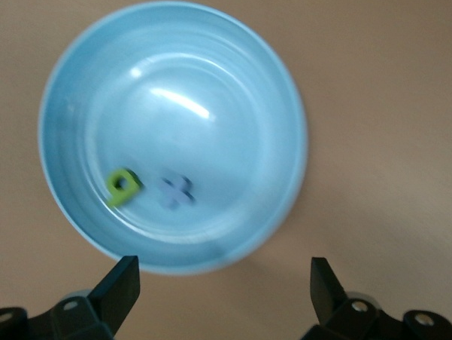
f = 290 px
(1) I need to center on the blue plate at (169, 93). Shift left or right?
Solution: Going by the photo, left.
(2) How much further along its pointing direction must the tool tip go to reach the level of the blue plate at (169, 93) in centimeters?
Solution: 7.6 centimetres.
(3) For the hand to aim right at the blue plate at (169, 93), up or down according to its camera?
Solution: Move the hand up.
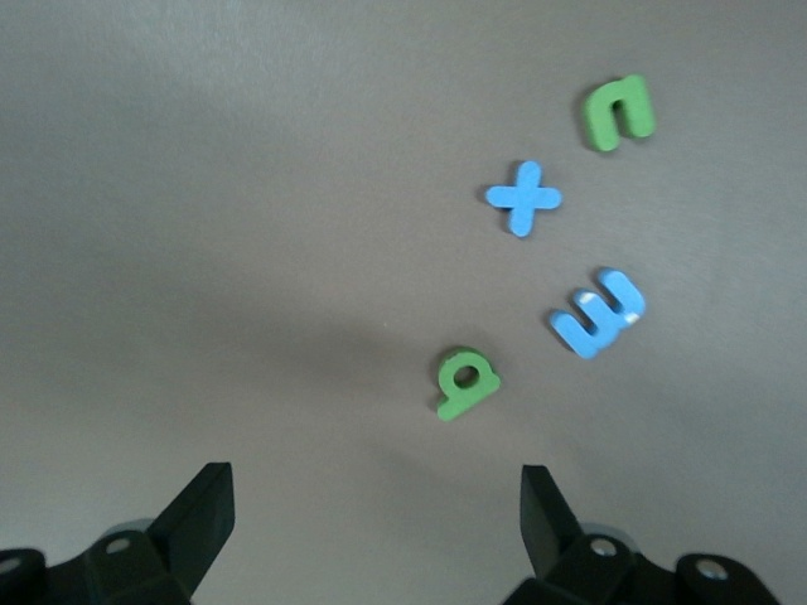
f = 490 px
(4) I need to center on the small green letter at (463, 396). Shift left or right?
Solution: Going by the photo, right.
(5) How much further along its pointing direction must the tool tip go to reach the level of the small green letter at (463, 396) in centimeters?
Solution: 5.5 centimetres.
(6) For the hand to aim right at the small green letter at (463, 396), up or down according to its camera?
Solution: Move the hand up.
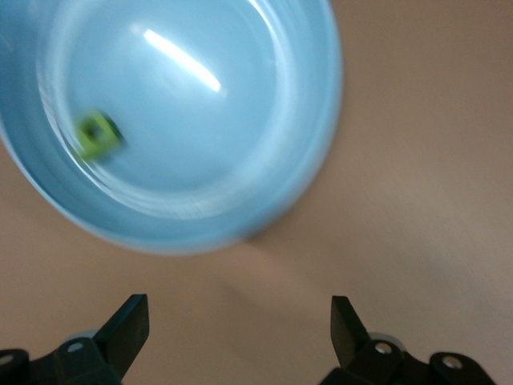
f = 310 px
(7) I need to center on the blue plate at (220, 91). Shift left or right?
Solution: Going by the photo, left.
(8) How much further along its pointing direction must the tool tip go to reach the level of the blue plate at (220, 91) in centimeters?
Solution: 3.6 centimetres.
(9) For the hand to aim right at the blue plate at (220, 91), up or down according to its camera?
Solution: Move the hand up.
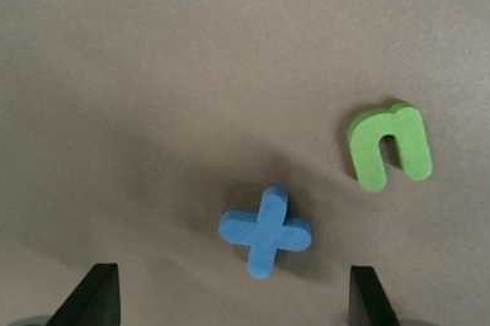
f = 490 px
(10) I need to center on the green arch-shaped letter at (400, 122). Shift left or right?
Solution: Going by the photo, right.
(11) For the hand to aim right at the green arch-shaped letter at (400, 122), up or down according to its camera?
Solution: Move the hand up.
